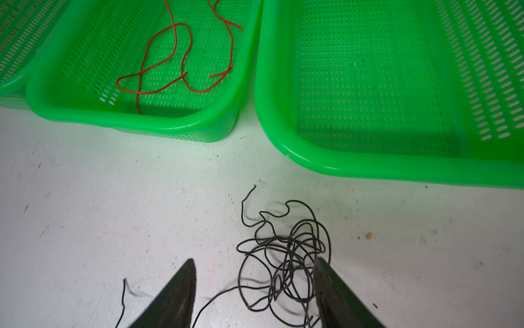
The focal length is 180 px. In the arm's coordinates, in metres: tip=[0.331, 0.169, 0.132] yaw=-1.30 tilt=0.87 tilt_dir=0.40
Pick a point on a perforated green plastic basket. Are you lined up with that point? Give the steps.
Perforated green plastic basket: pixel (390, 83)
Where the gripper would land if it went straight down: (266, 255)
Gap right in the picture ≈ 0.174 m
Gap up in the picture ≈ 0.193 m
Picture right, in the arm's axes = (cos(yaw), sin(yaw)) = (cos(-1.30), sin(-1.30)) = (0.267, -0.964)
Picture up, in the arm's axes = (-sin(yaw), cos(yaw)) = (0.964, 0.267)
Move = gap right × picture right + gap up × picture up = 0.174 × (0.267, -0.964) + 0.193 × (0.964, 0.267) = (0.233, -0.116) m
New position = tip + move = (0.331, 0.169) + (0.233, -0.116) = (0.564, 0.053) m
Length of the move = √(0.233² + (-0.116)²) = 0.260 m
Lined up (within 0.02 m)? 0.260 ≥ 0.02, so no
